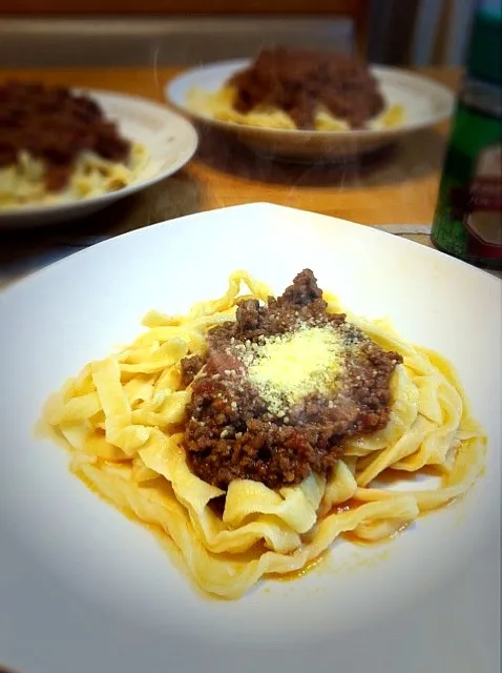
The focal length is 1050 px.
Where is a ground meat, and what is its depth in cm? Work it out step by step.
Position in the image: (296, 428)
Edges: (189, 462), (365, 338)
Size in the image = sqrt((365 - 189)^2 + (462 - 338)^2) = 215 px
Real size ≈ 8.9 cm
Distance from the camera = focal length * real size / size in the image = 1050 * 8.9 / 215 = 43.5 cm
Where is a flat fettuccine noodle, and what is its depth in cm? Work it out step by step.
Position in the image: (258, 514)
Edges: (44, 416), (479, 470)
Size in the image = sqrt((479 - 44)^2 + (470 - 416)^2) = 438 px
Real size ≈ 18.9 cm
Distance from the camera = focal length * real size / size in the image = 1050 * 18.9 / 438 = 45.3 cm
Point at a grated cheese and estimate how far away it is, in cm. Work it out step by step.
Position in the image: (295, 365)
Edges: (253, 383), (343, 344)
Size in the image = sqrt((343 - 253)^2 + (383 - 344)^2) = 98 px
Real size ≈ 4.0 cm
Distance from the camera = focal length * real size / size in the image = 1050 * 4.0 / 98 = 42.9 cm
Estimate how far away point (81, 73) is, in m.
0.41
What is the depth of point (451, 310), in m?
0.45
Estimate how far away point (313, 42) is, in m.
0.40
